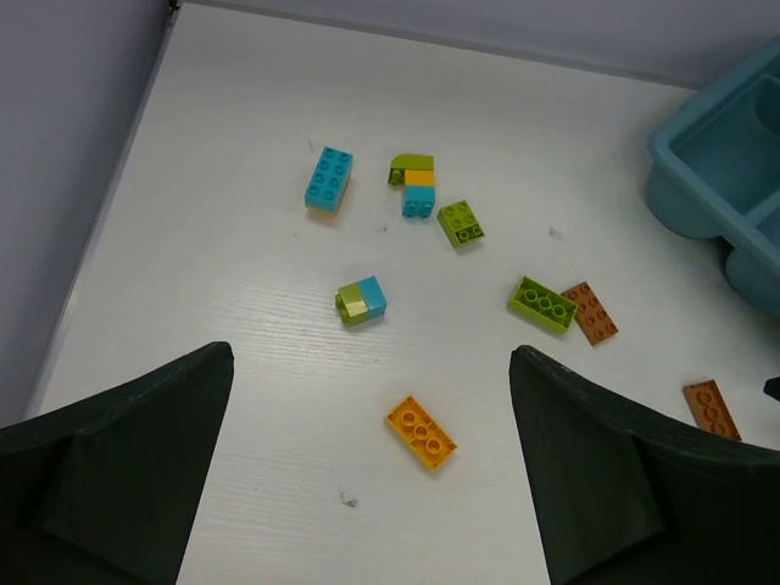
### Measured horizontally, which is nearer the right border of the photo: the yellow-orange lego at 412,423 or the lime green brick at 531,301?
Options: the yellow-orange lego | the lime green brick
the lime green brick

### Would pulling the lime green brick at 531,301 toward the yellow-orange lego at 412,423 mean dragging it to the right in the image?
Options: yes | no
no

